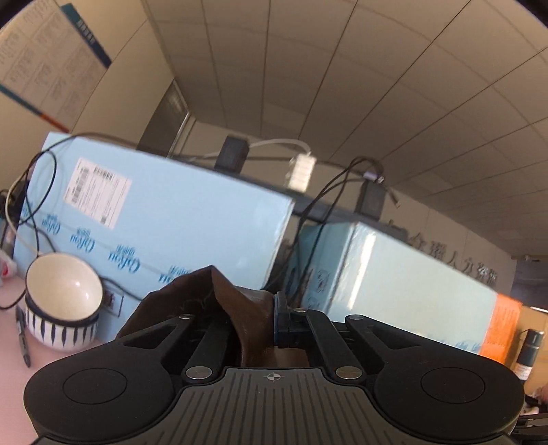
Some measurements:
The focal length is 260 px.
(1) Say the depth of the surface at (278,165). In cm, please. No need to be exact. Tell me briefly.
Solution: From the lens, the surface at (278,165) is about 388 centimetres away.
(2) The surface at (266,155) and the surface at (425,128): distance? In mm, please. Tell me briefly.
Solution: The surface at (266,155) and the surface at (425,128) are 2435 millimetres apart.
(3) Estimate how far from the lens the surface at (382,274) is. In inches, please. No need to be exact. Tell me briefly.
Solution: Measured from the camera, the surface at (382,274) is 13 inches away.
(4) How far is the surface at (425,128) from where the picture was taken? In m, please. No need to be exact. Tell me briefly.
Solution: Measured from the camera, the surface at (425,128) is 2.09 metres away.
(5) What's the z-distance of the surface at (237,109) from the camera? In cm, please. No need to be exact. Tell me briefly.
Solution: Measured from the camera, the surface at (237,109) is 313 centimetres away.
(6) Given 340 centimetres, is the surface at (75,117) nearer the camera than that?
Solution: yep
